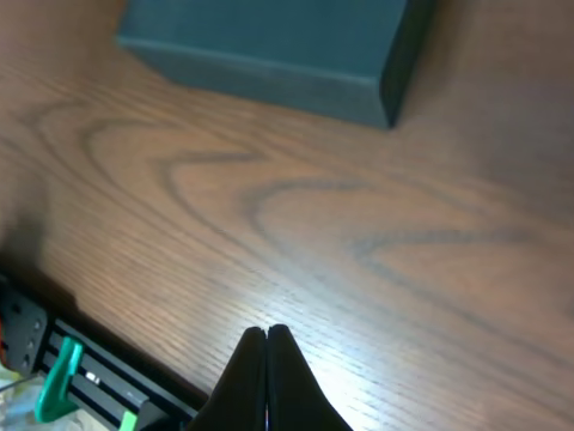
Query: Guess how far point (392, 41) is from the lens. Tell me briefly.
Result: The camera is 208 millimetres from point (392, 41).
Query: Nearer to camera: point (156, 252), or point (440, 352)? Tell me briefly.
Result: Point (440, 352), by the look of it.
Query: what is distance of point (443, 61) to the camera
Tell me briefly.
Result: It's roughly 283 millimetres from the lens.
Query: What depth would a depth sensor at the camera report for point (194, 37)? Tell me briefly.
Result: That's 252 millimetres.
